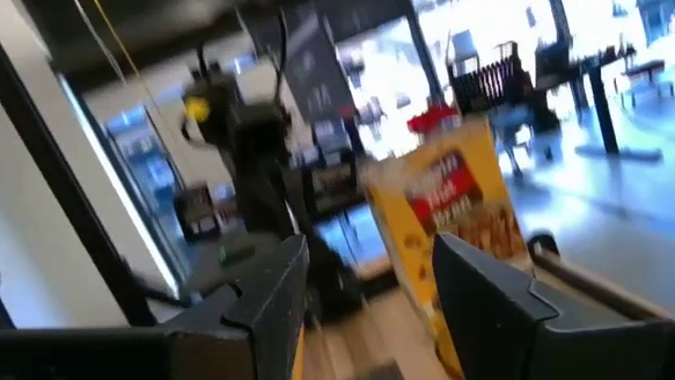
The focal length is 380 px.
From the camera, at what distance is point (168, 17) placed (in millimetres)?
3344

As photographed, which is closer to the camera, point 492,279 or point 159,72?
point 492,279

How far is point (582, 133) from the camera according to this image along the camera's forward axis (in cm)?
392.5

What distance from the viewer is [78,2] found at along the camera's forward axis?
318.4 centimetres

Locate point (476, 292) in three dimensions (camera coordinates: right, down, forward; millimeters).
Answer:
(29, 21, 78)

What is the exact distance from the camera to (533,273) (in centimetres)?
63.6

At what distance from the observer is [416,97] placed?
3875mm

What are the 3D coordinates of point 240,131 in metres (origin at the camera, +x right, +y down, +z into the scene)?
(-0.093, -0.056, 0.358)

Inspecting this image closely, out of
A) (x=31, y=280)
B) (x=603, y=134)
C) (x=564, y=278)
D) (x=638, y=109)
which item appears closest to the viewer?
(x=564, y=278)

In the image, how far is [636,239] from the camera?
212.0cm

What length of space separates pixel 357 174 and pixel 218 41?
11.590 ft

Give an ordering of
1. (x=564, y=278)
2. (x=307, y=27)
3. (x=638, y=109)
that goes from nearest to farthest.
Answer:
(x=564, y=278)
(x=307, y=27)
(x=638, y=109)

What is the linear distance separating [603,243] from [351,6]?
114.20 inches

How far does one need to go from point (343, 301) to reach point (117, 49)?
140.06 inches

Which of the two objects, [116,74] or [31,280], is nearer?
[31,280]

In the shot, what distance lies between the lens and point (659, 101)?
12.969ft

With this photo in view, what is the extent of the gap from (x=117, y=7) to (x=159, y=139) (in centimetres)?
119.8

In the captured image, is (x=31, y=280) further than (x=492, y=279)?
Yes

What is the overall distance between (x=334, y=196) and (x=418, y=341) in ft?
1.20

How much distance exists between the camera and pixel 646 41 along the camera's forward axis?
3792 mm

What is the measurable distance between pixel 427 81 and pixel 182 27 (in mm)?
2423

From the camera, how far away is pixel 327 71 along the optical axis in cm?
116.9

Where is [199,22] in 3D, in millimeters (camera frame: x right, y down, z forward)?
(-1267, -1538, 3399)
